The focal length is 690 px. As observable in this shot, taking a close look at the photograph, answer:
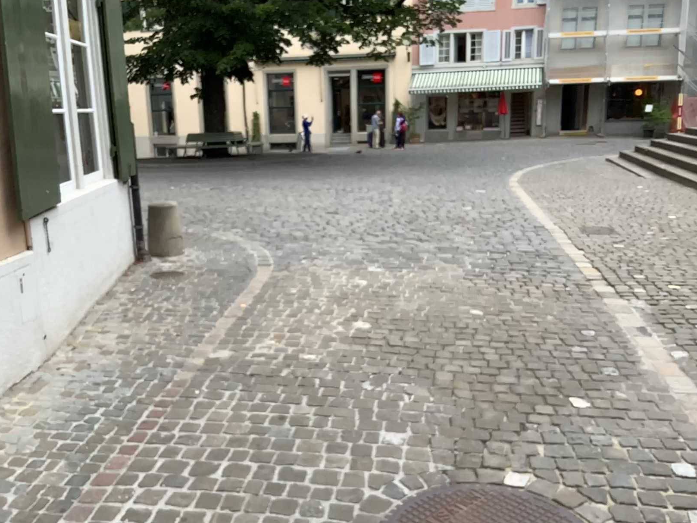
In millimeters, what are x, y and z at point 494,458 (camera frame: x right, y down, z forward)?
(587, 797, 2834)

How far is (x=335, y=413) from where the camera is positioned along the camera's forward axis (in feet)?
10.6

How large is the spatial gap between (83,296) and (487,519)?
3.18 metres

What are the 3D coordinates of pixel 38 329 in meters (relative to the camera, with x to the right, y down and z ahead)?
(-1.73, 0.38, 3.80)

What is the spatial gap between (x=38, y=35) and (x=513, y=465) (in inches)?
148

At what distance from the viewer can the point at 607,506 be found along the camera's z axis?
8.15 feet

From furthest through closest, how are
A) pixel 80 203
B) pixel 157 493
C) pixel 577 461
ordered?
pixel 80 203 > pixel 577 461 > pixel 157 493

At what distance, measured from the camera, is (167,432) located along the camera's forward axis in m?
3.03

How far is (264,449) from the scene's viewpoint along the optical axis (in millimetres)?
2905

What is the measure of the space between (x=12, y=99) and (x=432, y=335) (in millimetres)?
2803

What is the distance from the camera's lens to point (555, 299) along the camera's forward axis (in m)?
4.87

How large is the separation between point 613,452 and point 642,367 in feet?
3.40

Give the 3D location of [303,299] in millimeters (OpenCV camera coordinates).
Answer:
(-322, 275, 4923)

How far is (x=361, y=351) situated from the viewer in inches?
157

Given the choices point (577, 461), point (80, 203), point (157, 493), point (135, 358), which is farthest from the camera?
point (80, 203)

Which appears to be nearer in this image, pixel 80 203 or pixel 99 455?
pixel 99 455

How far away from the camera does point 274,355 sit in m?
3.93

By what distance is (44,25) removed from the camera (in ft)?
14.6

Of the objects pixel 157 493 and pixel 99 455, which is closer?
pixel 157 493

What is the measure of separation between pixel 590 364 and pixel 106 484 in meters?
2.54

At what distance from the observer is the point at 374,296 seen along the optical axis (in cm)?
499

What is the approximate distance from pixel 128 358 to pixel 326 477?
65.0 inches
